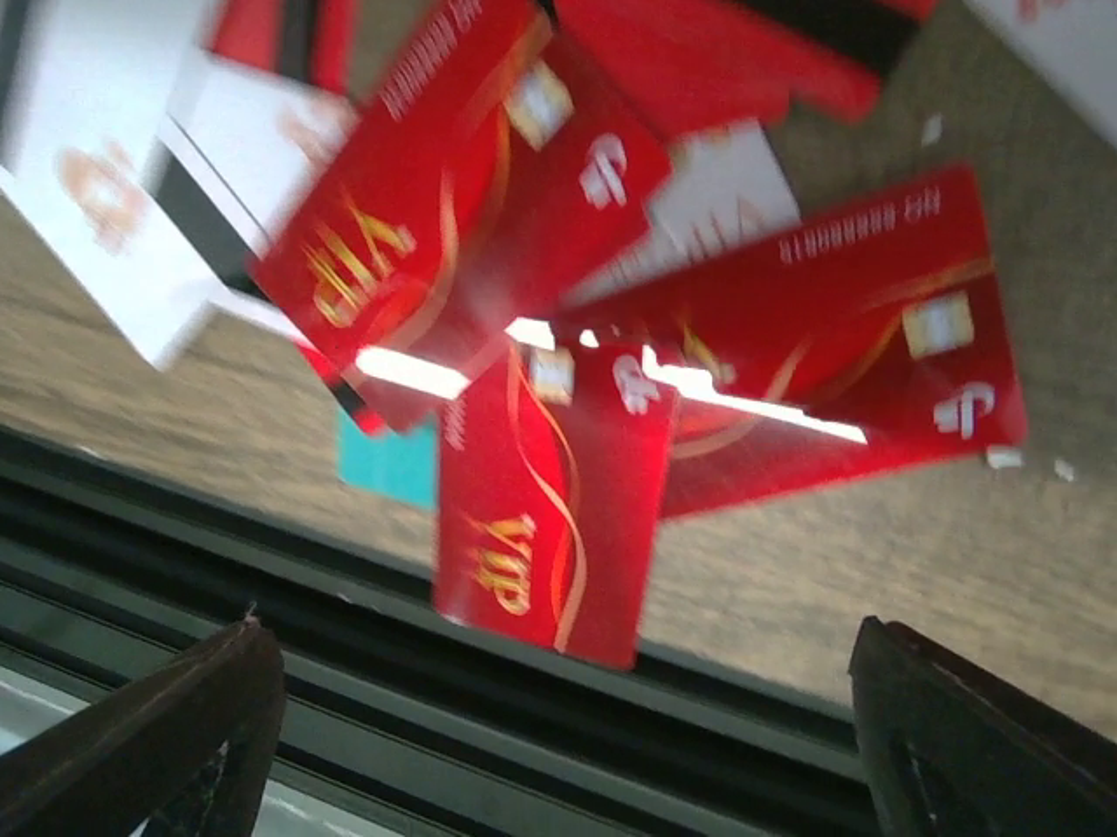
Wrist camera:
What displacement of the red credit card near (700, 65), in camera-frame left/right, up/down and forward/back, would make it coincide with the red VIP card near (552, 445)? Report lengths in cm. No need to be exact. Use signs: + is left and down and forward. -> 3, 7, 3
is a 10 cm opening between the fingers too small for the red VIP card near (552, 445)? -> Nope.
